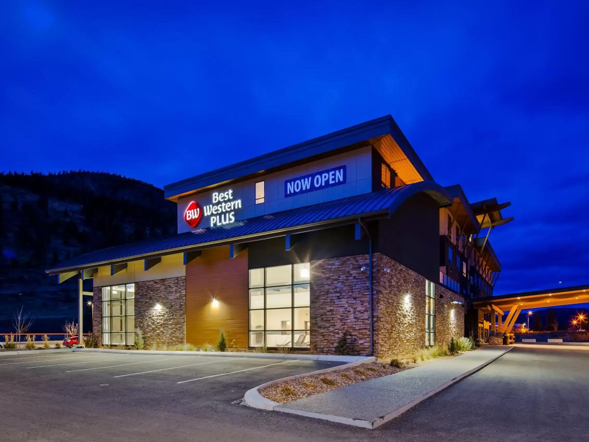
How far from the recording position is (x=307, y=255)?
19.2 m

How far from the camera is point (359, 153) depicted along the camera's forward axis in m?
20.2

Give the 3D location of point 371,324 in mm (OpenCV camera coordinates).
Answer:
(2987, 3986, 16730)

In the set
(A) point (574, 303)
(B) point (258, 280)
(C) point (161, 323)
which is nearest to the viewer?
(B) point (258, 280)

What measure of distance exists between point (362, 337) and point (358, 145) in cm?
859

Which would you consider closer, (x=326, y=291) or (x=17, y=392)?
(x=17, y=392)

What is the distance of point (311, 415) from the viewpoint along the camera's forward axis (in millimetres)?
7986

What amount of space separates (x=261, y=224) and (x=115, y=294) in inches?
529

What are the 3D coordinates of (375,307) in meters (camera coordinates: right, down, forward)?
(3.16, 3.37, 16.83)

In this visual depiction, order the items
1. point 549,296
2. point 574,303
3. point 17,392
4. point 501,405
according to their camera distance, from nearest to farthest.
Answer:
point 501,405 < point 17,392 < point 549,296 < point 574,303

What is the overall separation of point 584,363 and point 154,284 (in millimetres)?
22565

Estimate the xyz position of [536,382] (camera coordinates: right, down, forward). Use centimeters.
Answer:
(735, 491, 1299)

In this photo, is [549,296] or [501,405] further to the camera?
[549,296]

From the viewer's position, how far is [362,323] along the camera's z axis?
1710 cm

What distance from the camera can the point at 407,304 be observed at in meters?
20.5

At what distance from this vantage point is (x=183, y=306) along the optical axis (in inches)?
932

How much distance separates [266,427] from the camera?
24.1ft

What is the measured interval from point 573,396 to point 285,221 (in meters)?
11.9

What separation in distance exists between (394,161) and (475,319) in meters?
27.0

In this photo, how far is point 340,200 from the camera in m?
19.7

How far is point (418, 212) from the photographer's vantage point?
22.8 m

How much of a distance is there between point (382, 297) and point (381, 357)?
2.29 metres

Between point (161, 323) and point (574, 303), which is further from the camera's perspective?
point (574, 303)
